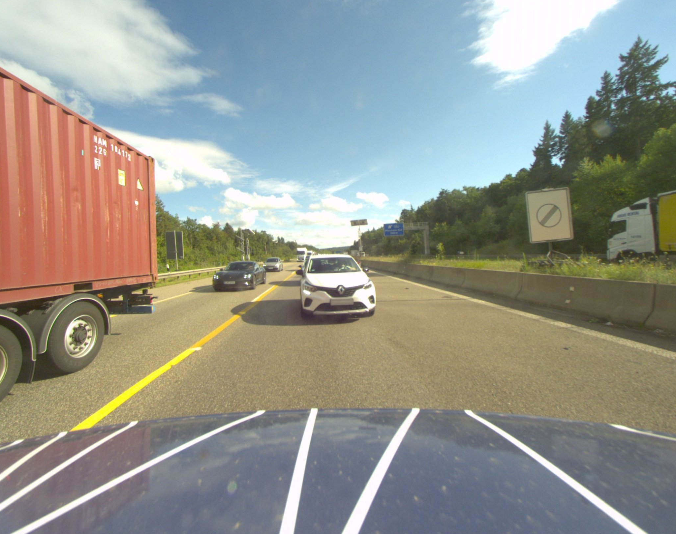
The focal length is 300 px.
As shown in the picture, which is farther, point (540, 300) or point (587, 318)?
point (540, 300)

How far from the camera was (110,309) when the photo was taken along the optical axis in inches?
226

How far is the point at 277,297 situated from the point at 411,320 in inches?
240

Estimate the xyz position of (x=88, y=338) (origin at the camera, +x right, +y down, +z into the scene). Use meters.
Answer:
(-3.74, 1.07, 4.23)

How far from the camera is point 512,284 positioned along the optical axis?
32.8 ft

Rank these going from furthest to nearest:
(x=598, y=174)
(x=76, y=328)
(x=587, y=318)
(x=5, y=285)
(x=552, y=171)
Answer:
1. (x=552, y=171)
2. (x=598, y=174)
3. (x=587, y=318)
4. (x=76, y=328)
5. (x=5, y=285)

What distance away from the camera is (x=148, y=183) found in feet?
18.8

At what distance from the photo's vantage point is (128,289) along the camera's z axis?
17.1 ft

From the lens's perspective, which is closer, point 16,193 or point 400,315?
point 16,193

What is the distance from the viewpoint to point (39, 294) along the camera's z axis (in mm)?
3372

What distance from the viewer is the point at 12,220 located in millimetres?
3044

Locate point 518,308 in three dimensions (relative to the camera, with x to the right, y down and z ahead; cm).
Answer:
(507, 116, 898)

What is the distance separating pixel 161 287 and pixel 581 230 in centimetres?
3971

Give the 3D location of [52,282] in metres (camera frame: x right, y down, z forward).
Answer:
(-3.66, 0.20, 3.55)

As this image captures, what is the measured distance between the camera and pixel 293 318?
8131 mm

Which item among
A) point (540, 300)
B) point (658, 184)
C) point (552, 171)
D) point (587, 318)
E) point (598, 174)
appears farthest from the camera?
point (552, 171)

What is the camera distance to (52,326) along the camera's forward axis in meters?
3.53

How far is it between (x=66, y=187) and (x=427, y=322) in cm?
724

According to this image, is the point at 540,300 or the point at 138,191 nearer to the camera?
the point at 138,191

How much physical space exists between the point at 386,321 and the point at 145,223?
19.0 feet

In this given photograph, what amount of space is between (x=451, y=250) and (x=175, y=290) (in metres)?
58.1

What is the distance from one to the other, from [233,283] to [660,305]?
12880 millimetres

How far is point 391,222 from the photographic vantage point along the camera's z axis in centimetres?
7309
